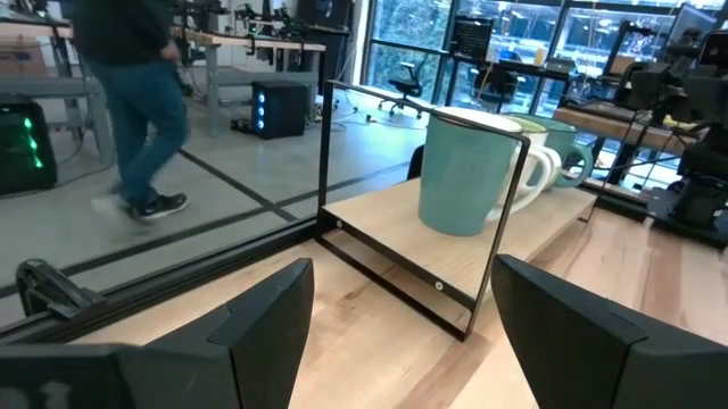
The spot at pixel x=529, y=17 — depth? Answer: 3.6 meters
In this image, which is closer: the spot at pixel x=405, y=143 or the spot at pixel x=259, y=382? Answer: the spot at pixel x=259, y=382
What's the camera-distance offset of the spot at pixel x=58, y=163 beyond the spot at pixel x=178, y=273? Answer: 2.0 meters
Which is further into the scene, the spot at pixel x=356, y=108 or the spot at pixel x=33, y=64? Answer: the spot at pixel x=356, y=108
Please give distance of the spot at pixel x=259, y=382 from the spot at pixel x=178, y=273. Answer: 0.3 meters
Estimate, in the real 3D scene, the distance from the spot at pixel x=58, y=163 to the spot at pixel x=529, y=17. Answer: 4.1 meters
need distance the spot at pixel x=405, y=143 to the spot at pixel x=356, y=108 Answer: 1.1 meters
